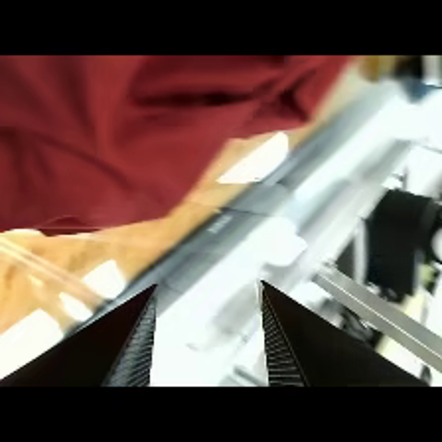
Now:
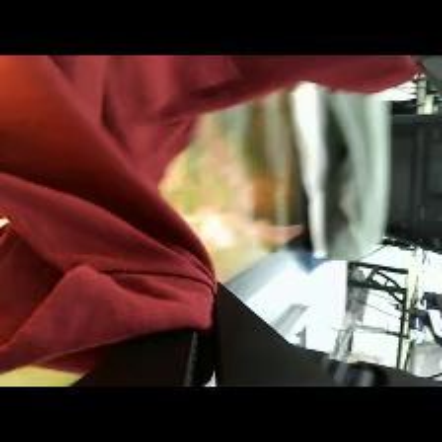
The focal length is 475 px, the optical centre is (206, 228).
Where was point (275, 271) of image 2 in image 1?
[379, 110]
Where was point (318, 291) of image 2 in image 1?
[431, 123]
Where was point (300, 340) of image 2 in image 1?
[405, 181]
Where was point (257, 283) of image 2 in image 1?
[357, 127]
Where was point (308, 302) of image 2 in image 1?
[418, 139]
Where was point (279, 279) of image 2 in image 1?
[383, 118]
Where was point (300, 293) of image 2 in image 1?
[409, 129]
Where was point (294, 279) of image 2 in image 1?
[403, 115]
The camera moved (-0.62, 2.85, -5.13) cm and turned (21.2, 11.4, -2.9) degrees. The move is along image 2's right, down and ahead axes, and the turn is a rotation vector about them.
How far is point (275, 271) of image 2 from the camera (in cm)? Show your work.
In image 1: (379, 110)
Lens distortion: small
Without the rotation = (379, 110) rotated by (-21.2, -11.4, 2.9) degrees = (276, 296)
Parallax in y = 296 - 271 = 25 px
Pixels from centre = 296 - 228 = 68 px
Depth = (focal length * move down - pixels from centre * move ahead) / parallax = (475 * 2.85 - 68 * (-5.13)) / 25 = (1353.75 - (-348.84)) / 25 = 1702.59 / 25 = 68.1 cm
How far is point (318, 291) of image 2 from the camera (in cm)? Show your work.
In image 1: (431, 123)
Lens distortion: small
Without the rotation = (431, 123) rotated by (-21.2, -11.4, 2.9) degrees = (322, 311)
Parallax in y = 311 - 291 = 20 px
Pixels from centre = 311 - 228 = 83 px
Depth = (focal length * move down - pixels from centre * move ahead) / parallax = (475 * 2.85 - 83 * (-5.13)) / 20 = (1353.75 - (-425.79)) / 20 = 1779.54 / 20 = 89.0 cm
